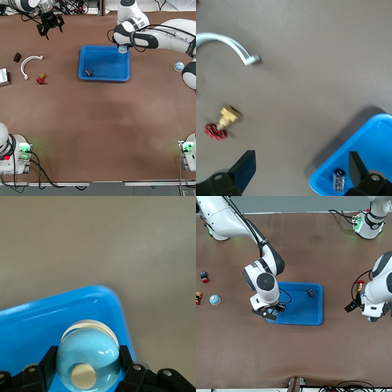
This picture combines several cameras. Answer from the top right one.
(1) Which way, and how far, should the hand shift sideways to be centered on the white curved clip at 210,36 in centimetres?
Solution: Left 18.8 centimeters.
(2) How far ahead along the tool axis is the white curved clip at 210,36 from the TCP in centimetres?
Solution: Roughly 15.9 centimeters.
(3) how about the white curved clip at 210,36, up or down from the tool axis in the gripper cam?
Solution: Up.
